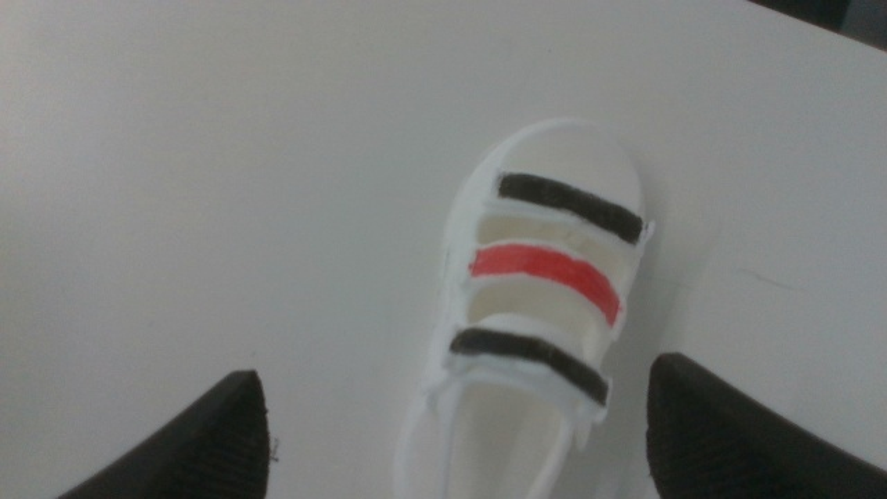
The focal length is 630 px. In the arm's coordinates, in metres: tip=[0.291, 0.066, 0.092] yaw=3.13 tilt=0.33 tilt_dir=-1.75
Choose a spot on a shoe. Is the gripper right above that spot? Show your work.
Shoe: at (534, 293)
Where the gripper would land: (454, 375)
Error right in the picture ≈ 0.021 m
Error up in the picture ≈ 0.018 m
Picture right, in the arm's axes = (cos(yaw), sin(yaw)) = (cos(3.13), sin(3.13)) = (-1.000, 0.012)
Picture up, in the arm's axes = (-sin(yaw), cos(yaw)) = (-0.012, -1.000)
Move = error right × picture right + error up × picture up = 0.021 × (-1.000, 0.012) + 0.018 × (-0.012, -1.000) = (-0.021, -0.018) m
Goal = tip + move = (0.291, 0.066) + (-0.021, -0.018) = (0.270, 0.048) m
Length of the move = √((-0.021)² + (-0.018)²) = 0.028 m
Lined up (within 0.02 m)? 0.028 ≥ 0.02, so no
